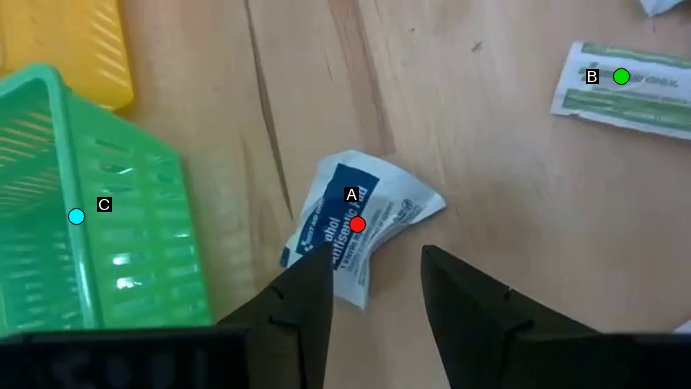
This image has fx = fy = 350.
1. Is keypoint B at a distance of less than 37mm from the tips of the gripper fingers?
no
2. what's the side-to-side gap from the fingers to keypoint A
7mm left
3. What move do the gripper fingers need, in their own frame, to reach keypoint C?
79mm left, 21mm up, 16mm back
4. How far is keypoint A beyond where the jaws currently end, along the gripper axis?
16mm
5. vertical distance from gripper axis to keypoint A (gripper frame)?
5mm up
